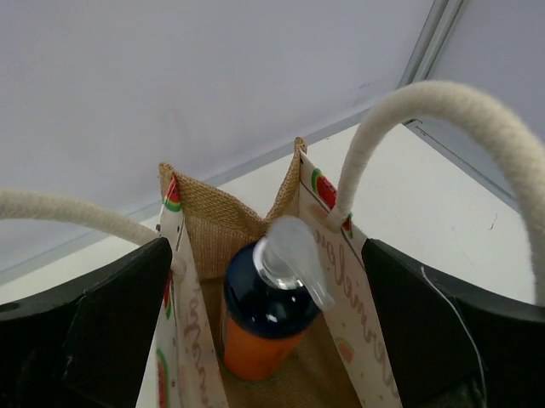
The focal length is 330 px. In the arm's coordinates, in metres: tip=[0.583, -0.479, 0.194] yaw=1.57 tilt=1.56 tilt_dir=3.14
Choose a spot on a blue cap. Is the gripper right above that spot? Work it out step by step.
Blue cap: pixel (261, 318)
Where the gripper would land: (268, 257)
Offset right in the picture ≈ -0.002 m
Offset up in the picture ≈ -0.020 m
Picture right, in the arm's axes = (cos(yaw), sin(yaw)) = (cos(1.57), sin(1.57)) = (0.001, 1.000)
Picture up, in the arm's axes = (-sin(yaw), cos(yaw)) = (-1.000, 0.001)
Move = offset right · picture right + offset up · picture up = -0.002 · (0.001, 1.000) + (-0.020) · (-1.000, 0.001) = (0.020, -0.002) m
Target = tip + move = (0.583, -0.479) + (0.020, -0.002) = (0.603, -0.481) m
Distance to move = √(0.020² + (-0.002)²) = 0.02010 m
Lined up (within 0.02 m)? 0.02010 ≥ 0.02, so no
